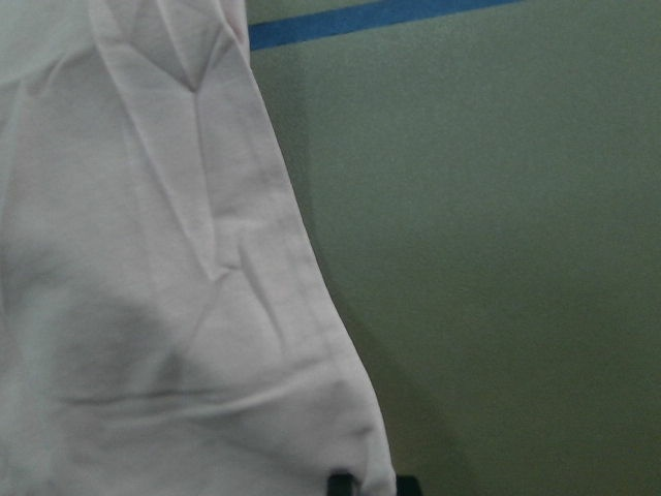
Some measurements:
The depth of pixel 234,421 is 159 mm.
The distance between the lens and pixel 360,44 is 178 mm.
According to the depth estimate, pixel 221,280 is 167 mm from the camera.
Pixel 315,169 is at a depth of 174 mm.
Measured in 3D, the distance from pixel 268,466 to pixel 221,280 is 64 mm.
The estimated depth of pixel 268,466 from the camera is 159 mm.
